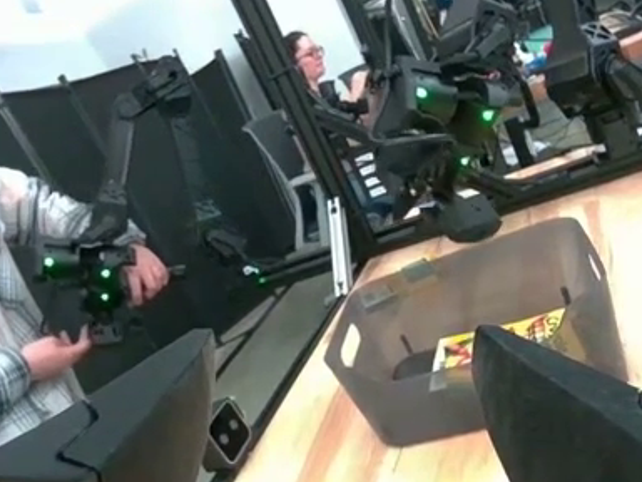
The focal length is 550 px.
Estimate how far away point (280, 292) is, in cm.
83.9
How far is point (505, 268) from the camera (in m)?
0.439
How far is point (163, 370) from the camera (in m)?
0.084
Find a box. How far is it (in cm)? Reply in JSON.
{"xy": [524, 282], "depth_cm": 43.7}
